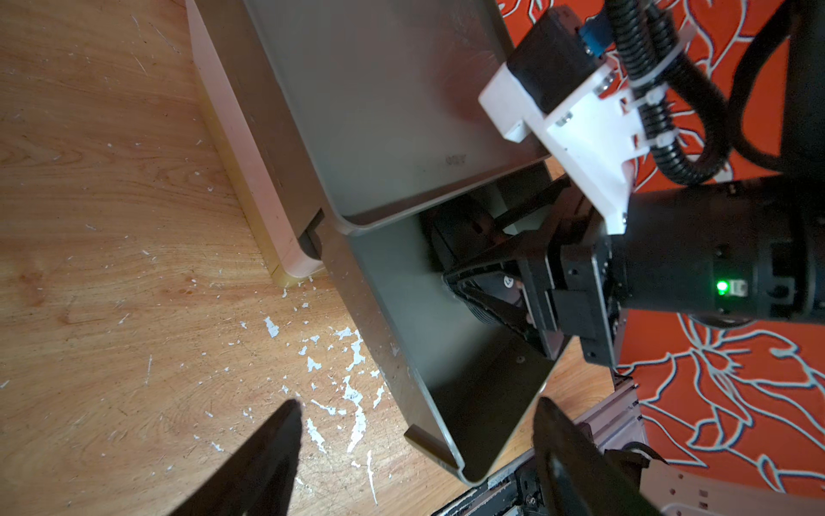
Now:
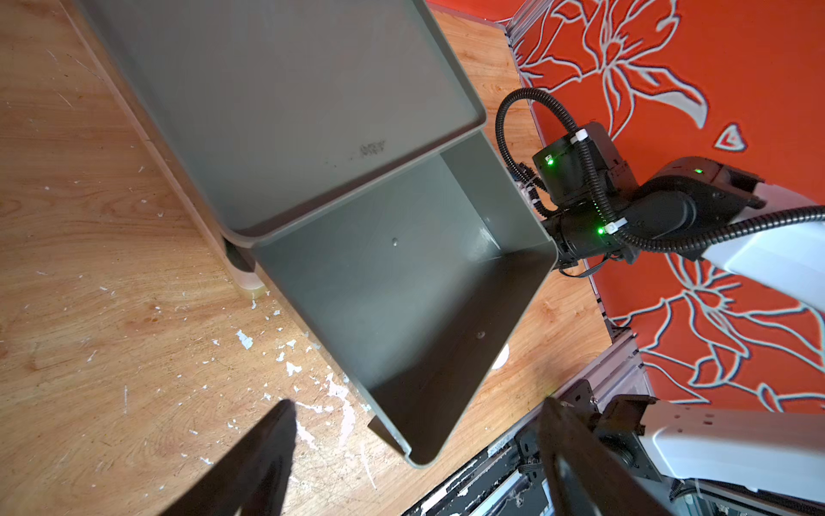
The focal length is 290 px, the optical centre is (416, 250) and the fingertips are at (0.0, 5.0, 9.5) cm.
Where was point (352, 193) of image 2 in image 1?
[441, 199]
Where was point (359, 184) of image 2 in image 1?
[447, 191]
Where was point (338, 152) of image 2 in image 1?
[427, 159]
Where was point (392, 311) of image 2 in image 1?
[437, 321]
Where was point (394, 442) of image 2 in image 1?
[446, 454]
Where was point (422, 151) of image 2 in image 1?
[498, 170]
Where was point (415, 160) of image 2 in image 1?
[492, 177]
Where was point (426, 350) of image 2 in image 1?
[464, 366]
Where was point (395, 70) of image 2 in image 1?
[479, 92]
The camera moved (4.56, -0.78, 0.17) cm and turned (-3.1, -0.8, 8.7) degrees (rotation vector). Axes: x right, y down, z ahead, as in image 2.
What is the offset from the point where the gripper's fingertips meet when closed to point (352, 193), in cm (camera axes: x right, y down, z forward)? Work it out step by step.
Match in image 1: (441, 199)
Lens distortion: small
Without the rotation = (441, 199) rotated by (3.1, 0.8, -8.7) degrees = (436, 179)
Disparity in x = 436 - 352 = 84 px
Pixels from centre = 436 - 416 = 20 px
Depth = (focal length · move right - pixels from centre · move ahead) / disparity = (290 · 4.56 - 20 · 0.17) / 84 = (1322.4 - 3.4) / 84 = 1319 / 84 = 15.7 cm
Right of the camera ≈ -3.5 cm
Down from the camera ≈ -2.9 cm
Offset = (right, down, depth) - fingertips = (-3.5, -2.9, 15.7) - (0.0, 5.0, 9.5) = (-3.5, -7.9, 6.2) cm
If I closed now, would that point be between the fingertips? no
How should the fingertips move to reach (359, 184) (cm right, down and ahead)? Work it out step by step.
Match in image 1: (447, 191)
Lens distortion: small
Without the rotation = (447, 191) rotated by (3.1, 0.8, -8.7) degrees = (441, 170)
Disparity in x = 441 - 359 = 82 px
Pixels from centre = 441 - 416 = 25 px
Depth = (focal length · move right - pixels from centre · move ahead) / disparity = (290 · 4.56 - 25 · 0.17) / 82 = (1322.4 - 4.25) / 82 = 1318.15 / 82 = 16.1 cm
Right of the camera ≈ -3.2 cm
Down from the camera ≈ -3.4 cm
Offset = (right, down, depth) - fingertips = (-3.2, -3.4, 16.1) - (0.0, 5.0, 9.5) = (-3.2, -8.4, 6.6) cm
If I closed now, would that point be between the fingertips? no
